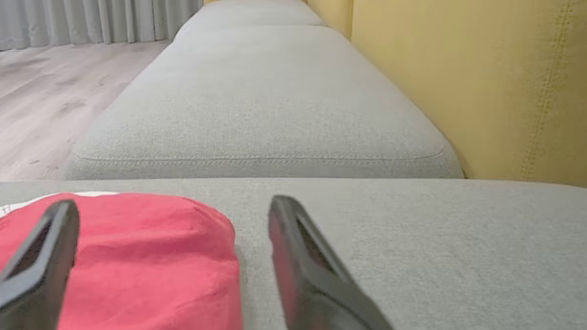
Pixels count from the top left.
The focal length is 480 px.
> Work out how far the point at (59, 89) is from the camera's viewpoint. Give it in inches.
89.0
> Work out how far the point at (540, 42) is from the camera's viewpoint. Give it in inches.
23.5
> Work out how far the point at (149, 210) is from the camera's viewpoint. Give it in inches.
11.3
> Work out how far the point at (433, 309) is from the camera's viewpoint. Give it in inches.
12.1
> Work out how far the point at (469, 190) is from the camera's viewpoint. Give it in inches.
19.4
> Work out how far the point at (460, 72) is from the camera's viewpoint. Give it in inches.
29.8
